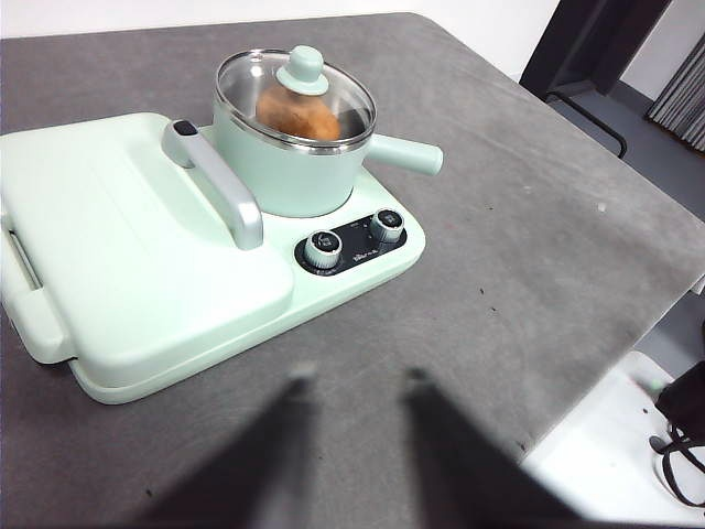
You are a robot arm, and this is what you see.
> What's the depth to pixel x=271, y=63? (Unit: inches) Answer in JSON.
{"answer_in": 19.8}
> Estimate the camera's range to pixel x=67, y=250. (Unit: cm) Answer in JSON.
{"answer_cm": 36.5}
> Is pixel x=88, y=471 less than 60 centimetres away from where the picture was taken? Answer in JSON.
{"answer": true}
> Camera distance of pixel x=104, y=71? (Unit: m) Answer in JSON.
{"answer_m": 0.658}
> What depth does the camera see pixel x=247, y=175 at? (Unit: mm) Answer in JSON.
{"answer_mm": 468}
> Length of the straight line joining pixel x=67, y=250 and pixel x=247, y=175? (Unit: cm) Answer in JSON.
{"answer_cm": 16.5}
